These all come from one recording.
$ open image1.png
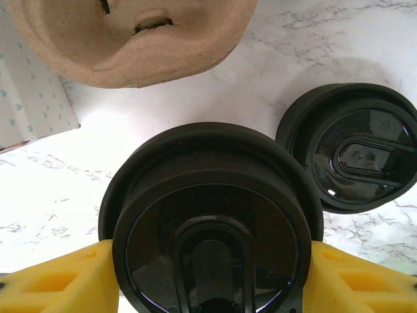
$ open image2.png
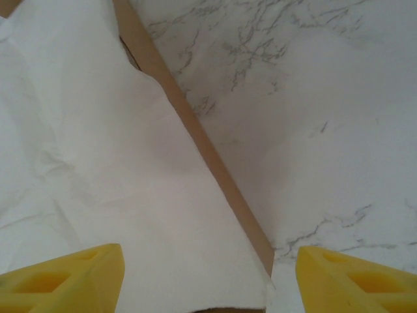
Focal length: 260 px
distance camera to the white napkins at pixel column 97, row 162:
13 cm
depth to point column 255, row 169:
16 cm
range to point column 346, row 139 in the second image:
14 cm
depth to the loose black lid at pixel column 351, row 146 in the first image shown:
16 cm
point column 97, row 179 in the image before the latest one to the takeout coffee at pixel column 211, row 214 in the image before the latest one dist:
16 cm
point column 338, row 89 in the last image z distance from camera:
14 cm
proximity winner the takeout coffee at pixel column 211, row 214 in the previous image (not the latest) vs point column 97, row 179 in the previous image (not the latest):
The takeout coffee at pixel column 211, row 214 in the previous image (not the latest)
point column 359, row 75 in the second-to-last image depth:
19 cm
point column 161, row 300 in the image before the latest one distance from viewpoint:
9 cm
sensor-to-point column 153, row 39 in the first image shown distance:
11 cm
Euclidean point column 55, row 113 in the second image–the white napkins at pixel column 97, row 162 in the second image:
4 cm
